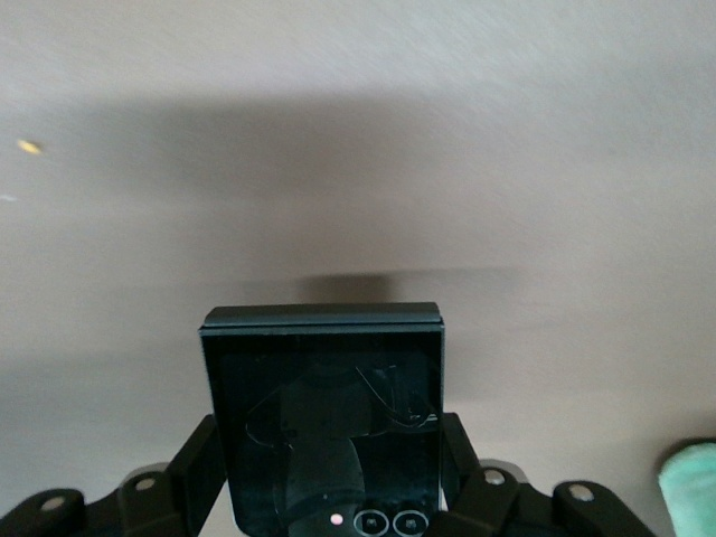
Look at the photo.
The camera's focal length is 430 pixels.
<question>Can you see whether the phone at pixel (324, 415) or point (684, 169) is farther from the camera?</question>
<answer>Point (684, 169).</answer>
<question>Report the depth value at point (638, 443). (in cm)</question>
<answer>19.4 cm.</answer>
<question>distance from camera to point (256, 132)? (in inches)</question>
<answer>5.8 in.</answer>
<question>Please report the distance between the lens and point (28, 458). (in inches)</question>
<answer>7.7 in.</answer>
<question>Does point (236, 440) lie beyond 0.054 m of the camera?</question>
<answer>Yep.</answer>
